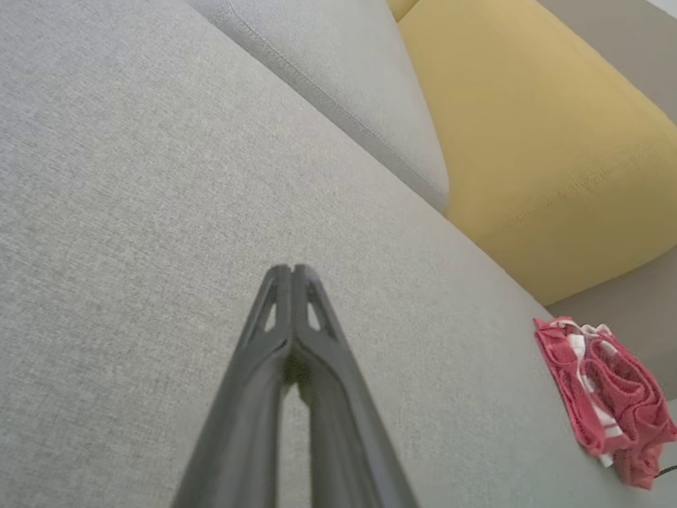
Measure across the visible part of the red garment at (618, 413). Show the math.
Real size ≈ 19.7 cm
Endpoints: (581, 328), (650, 486)
Size in pixels = √((650 − 581)² + (486 − 328)²) = 172 px
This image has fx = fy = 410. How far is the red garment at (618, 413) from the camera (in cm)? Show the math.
Distance from the camera = focal length × real size / size in pixels = 410 × 19.7 / 172 = 47.0 cm
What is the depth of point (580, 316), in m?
0.841
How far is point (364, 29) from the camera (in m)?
0.846
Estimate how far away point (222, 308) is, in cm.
21.8
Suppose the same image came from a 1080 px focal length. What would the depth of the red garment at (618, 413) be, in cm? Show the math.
Distance from the camera = focal length × real size / size in pixels = 1080 × 19.7 / 172 = 123.7 cm
